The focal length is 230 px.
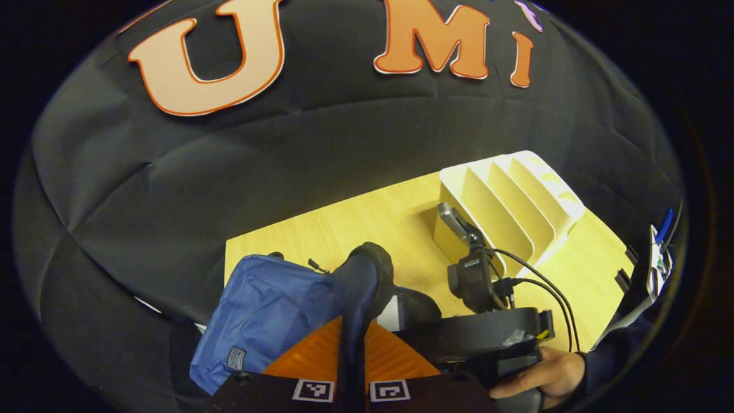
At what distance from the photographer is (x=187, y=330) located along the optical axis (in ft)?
1.407

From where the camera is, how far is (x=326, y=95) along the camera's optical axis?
0.407 m

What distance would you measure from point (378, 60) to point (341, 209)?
466 millimetres

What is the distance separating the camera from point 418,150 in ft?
2.106

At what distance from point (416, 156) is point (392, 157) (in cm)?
8.8

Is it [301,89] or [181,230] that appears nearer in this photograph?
[301,89]

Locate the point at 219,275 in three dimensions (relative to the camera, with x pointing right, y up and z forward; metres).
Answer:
(-0.464, -0.238, 0.565)

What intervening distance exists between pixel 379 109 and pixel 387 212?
31.5 centimetres

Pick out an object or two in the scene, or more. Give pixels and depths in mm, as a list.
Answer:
- table (347, 227): 597 mm

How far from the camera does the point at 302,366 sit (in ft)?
0.236

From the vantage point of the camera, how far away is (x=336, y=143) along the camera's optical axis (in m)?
0.515

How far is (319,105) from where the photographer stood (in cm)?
41.9

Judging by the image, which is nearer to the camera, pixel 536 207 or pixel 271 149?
pixel 536 207

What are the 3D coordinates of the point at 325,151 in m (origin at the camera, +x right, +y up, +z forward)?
(-0.097, 0.152, 0.520)

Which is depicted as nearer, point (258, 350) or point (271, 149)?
point (258, 350)

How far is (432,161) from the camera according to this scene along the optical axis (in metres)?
0.706

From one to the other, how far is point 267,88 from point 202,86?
133mm

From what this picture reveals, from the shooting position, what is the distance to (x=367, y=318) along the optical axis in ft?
0.404
